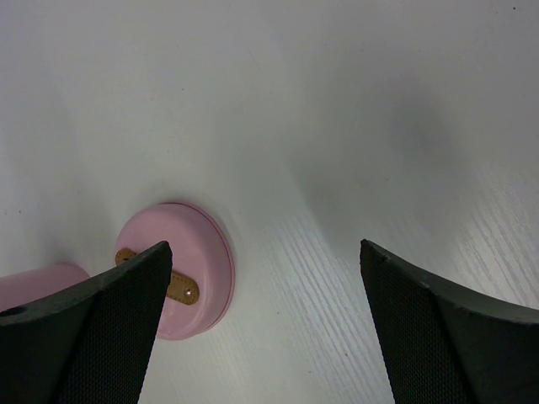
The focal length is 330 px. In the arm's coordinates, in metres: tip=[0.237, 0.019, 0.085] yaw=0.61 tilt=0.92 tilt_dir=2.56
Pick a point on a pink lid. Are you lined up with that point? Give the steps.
Pink lid: at (200, 250)
Spot straight below the gripper: (315, 231)
Gap right in the image ≈ -0.076 m
Gap up in the image ≈ -0.015 m
Image right, in the arm's axes = (cos(yaw), sin(yaw)) = (cos(0.61), sin(0.61)) = (0.820, 0.573)
Image up, in the arm's axes = (-sin(yaw), cos(yaw)) = (-0.573, 0.820)
Move = gap right × image right + gap up × image up = -0.076 × (0.820, 0.573) + (-0.015) × (-0.573, 0.820) = (-0.054, -0.056) m
Target = tip + move = (0.237, 0.019) + (-0.054, -0.056) = (0.183, -0.037) m
Length of the move = √((-0.054)² + (-0.056)²) = 0.078 m
Lined up (within 0.02 m)? 0.078 ≥ 0.02, so no
